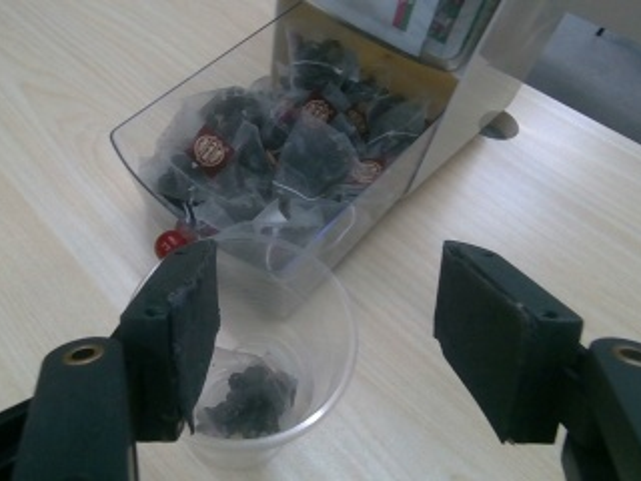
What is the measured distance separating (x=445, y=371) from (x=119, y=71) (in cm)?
32.7

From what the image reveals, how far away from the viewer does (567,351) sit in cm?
7.2

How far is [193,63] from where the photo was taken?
36.3cm

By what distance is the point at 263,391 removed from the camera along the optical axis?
0.178 m

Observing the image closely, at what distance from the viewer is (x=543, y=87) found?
1.712 meters

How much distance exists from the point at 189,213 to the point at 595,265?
10.31 inches

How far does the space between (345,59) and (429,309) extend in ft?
0.512

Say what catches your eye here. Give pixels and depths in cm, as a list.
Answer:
- cup (305, 331): 23.2 cm

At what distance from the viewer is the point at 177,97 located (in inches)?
9.11

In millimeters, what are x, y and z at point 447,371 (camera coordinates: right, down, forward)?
(66, 69, 235)

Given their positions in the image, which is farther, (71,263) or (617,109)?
(617,109)

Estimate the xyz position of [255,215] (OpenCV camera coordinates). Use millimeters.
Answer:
(-32, -12, 214)

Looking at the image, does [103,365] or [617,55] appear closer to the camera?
[103,365]

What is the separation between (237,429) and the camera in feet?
0.563

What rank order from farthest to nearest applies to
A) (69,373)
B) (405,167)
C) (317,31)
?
1. (317,31)
2. (405,167)
3. (69,373)

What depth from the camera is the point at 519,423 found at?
0.076 m

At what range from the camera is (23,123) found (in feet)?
0.954

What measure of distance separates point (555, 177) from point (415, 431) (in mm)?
237
